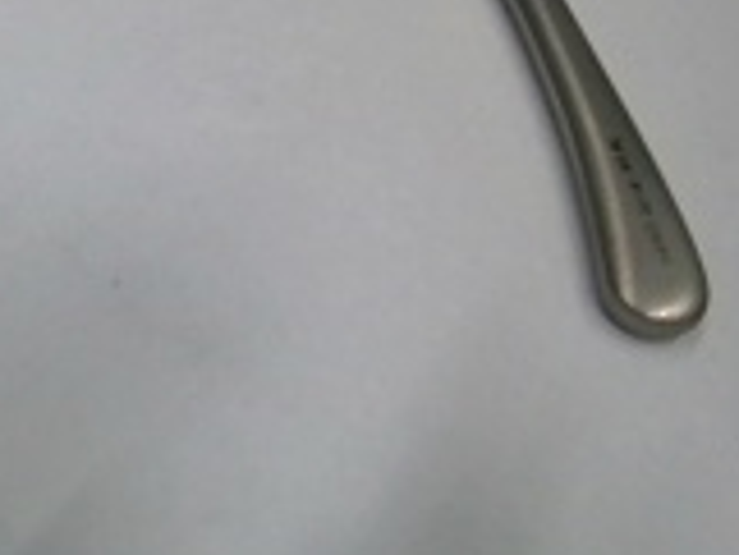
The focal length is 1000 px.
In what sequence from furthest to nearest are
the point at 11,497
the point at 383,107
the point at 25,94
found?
the point at 383,107 > the point at 25,94 > the point at 11,497

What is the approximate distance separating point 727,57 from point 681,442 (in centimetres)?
10.4

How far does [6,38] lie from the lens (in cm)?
18.0

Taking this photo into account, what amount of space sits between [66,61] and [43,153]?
0.024 metres

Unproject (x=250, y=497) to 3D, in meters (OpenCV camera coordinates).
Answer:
(-0.017, 0.031, 0.140)

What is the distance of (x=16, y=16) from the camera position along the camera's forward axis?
0.605 feet

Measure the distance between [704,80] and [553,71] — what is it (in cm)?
3.9

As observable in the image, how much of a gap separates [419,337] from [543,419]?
0.073 feet

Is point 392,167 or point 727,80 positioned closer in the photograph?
point 392,167

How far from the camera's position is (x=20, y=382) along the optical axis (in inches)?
5.51

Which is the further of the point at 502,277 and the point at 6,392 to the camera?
the point at 502,277

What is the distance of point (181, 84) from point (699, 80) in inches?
4.42

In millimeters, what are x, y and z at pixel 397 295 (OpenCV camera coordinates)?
(4, 3, 168)

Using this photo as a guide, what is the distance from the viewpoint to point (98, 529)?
0.430 feet

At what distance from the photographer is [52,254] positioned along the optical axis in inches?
6.09

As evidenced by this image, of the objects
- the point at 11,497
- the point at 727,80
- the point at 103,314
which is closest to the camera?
the point at 11,497

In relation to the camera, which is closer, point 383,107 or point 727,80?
point 383,107

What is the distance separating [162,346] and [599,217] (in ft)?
0.270

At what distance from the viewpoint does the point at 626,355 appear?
17.4cm

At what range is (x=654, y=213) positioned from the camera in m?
0.188

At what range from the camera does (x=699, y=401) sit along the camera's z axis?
0.172m

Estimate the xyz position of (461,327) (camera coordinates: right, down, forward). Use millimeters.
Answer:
(14, 8, 168)

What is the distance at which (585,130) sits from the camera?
0.198 meters
